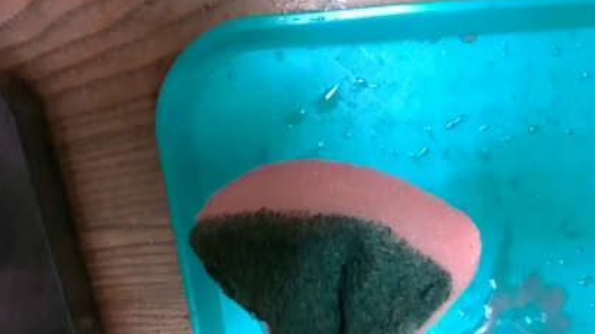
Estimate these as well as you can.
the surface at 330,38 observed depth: 220 millimetres
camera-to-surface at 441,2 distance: 213 millimetres
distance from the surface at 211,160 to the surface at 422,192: 108 millimetres
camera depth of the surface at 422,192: 241 millimetres
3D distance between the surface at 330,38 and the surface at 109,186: 129 millimetres
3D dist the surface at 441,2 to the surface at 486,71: 42 millimetres
